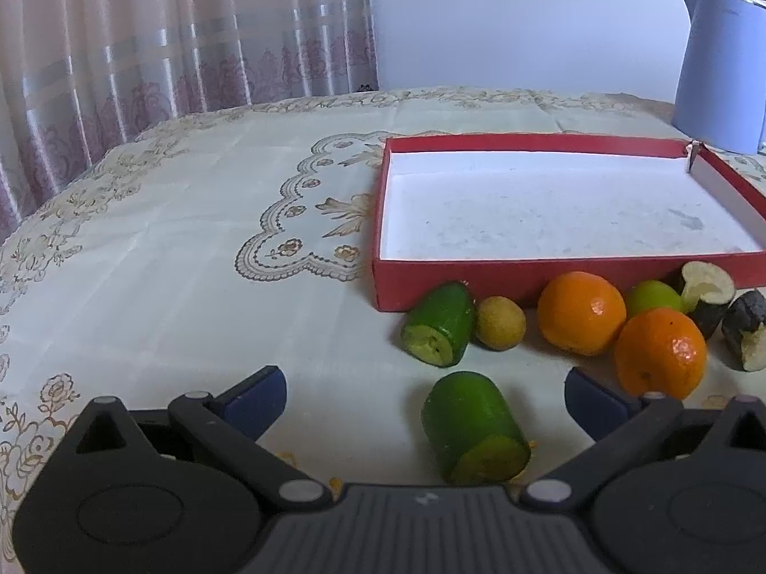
Suppose the cucumber stub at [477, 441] is to be moved into the blue kettle's column of the photo. Is the needed shift toward the right?
Yes.

To keep the blue kettle from colliding with the small yellow fruit at [499, 318], which sideways direction in the image should it not be moved, right or left?
Left.

What sign is the small yellow fruit at [499, 318]'s horizontal offset from centre if rightward counts as positive, negative or positive?
Positive.

Trimming the image from the top edge downward, which of the cucumber stub or the small yellow fruit at [499, 318] stays visible longer?
The cucumber stub.

